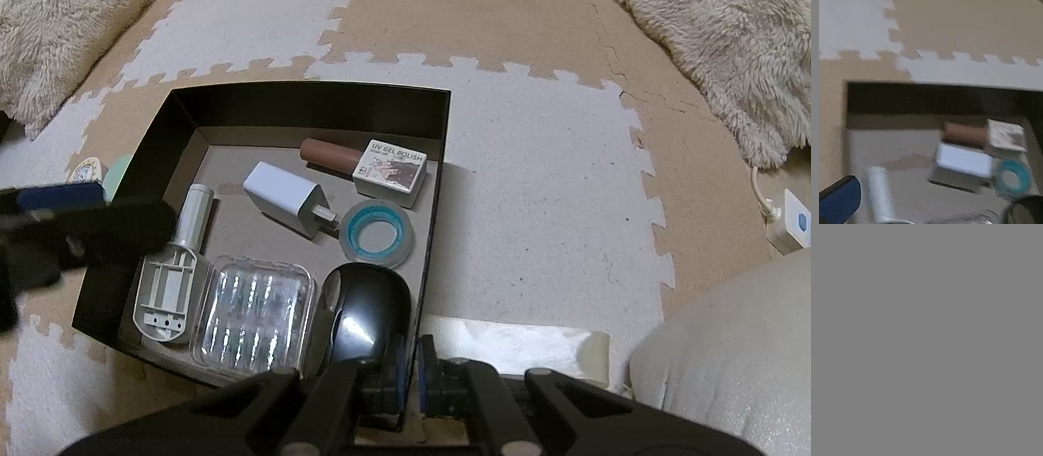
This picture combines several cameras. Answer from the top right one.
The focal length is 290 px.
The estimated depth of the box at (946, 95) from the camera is 0.257 meters.
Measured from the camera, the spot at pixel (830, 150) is 0.255 meters away.
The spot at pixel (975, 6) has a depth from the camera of 0.468 meters.
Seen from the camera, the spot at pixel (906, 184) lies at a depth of 0.253 meters.
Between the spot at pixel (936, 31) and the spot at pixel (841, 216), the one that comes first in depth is the spot at pixel (841, 216).
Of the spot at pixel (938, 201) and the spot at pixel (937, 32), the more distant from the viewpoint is the spot at pixel (937, 32).
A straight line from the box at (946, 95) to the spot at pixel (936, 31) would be 0.171 meters long.
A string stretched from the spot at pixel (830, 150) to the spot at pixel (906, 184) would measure 0.076 meters.
